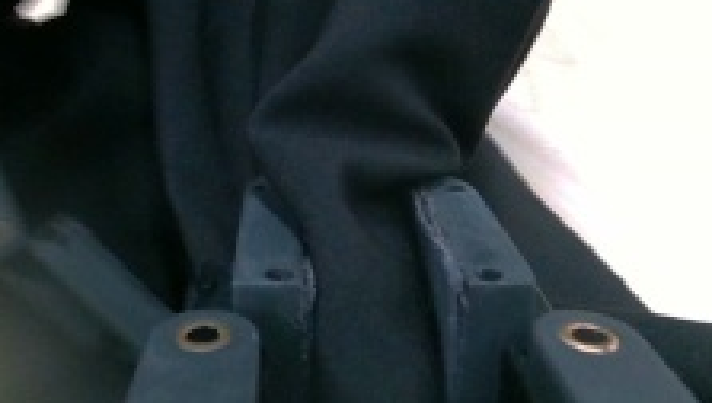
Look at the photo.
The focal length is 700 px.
| the point at <681, 59> rearward offset from the point at <68, 295> | 12.7 cm |
| the point at <375, 155> distance to camera | 9.9 cm |
| distance the point at <1, 219> to the point at <260, 196> | 3.7 cm |
| nearest to cam (the point at <129, 196>|the point at <260, 196>) | the point at <260, 196> |
| 3D distance between the point at <375, 155> and the point at <681, 59> | 16.2 cm |
